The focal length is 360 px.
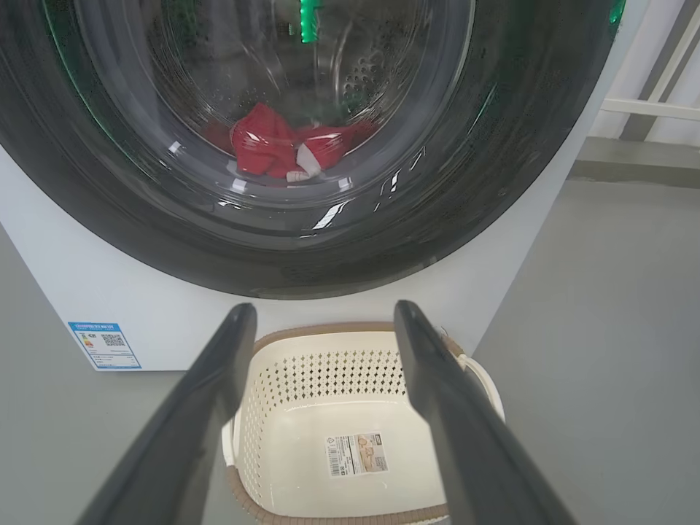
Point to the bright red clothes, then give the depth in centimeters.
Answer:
[265, 146], 38.5 centimeters

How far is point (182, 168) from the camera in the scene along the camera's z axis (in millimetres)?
330

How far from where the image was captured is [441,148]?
31.4 centimetres

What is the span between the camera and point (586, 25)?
237mm

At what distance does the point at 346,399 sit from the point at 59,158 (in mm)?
445

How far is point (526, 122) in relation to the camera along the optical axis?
27.8cm

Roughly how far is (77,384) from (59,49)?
1.549ft

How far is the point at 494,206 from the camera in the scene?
32.2 centimetres

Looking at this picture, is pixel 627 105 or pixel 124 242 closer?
pixel 124 242

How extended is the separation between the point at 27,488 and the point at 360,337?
17.96 inches

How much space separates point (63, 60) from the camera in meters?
0.246

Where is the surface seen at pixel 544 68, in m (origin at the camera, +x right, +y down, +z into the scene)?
(0.139, -0.139, 0.256)

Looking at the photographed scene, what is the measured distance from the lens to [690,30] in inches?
40.52

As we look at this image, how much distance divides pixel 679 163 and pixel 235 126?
143.6 centimetres

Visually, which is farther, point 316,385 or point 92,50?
point 316,385

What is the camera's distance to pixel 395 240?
1.123ft

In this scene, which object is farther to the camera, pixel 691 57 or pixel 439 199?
pixel 691 57

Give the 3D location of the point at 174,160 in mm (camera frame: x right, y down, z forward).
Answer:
(-170, -99, 328)
